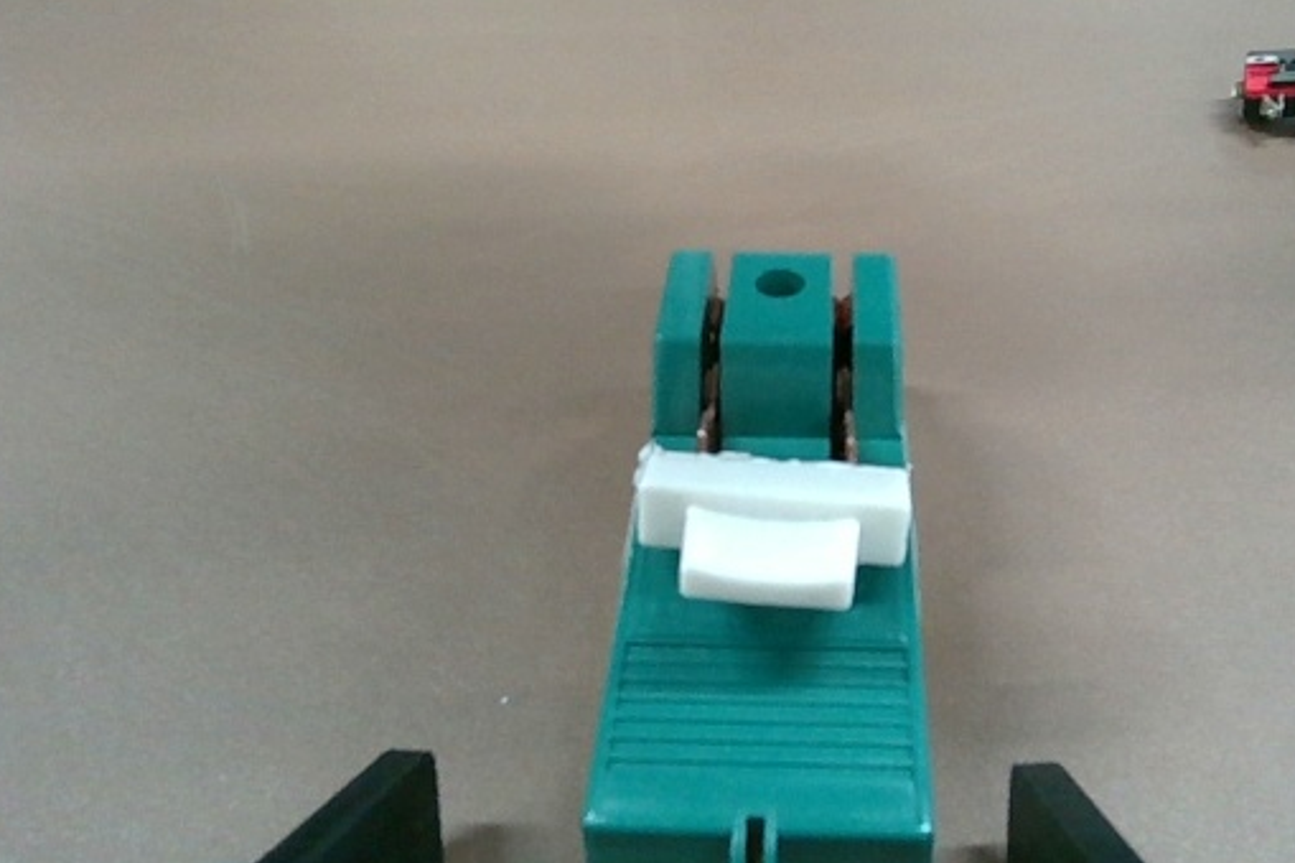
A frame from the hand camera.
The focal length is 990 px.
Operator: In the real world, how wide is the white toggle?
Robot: 1.2 cm
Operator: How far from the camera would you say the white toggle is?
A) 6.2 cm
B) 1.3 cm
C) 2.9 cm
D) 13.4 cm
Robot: D
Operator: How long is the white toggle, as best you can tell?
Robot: 2.3 cm
